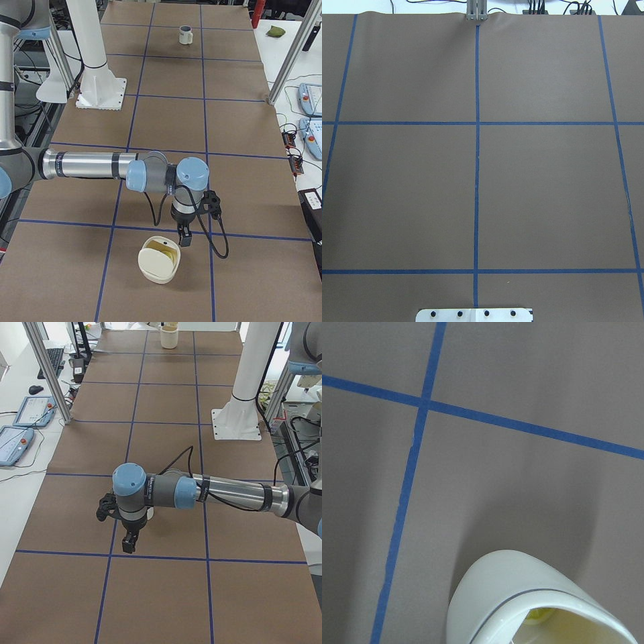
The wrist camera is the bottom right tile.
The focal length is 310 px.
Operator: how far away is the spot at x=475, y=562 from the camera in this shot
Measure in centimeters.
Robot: I'd estimate 33.1 cm.
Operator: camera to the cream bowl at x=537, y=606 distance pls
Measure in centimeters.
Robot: Roughly 21.3 cm from the viewpoint.
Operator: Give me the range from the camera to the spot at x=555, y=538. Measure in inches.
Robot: Somewhere near 14.0 in.
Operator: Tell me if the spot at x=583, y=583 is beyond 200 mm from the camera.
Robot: yep
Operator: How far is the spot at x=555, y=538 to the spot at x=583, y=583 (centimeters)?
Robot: About 6.5 cm, straight-line.
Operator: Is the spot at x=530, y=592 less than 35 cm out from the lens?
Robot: yep
